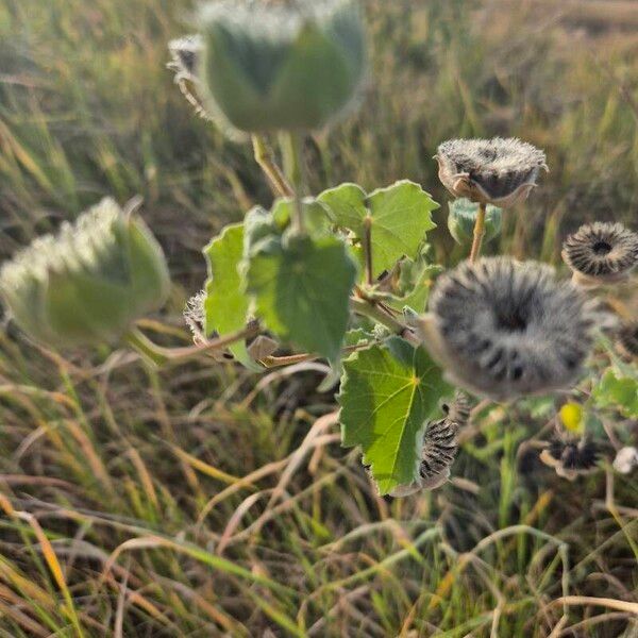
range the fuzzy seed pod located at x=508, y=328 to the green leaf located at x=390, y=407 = 4 centimeters
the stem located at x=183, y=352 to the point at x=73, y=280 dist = 2 centimeters
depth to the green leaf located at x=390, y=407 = 20 centimeters
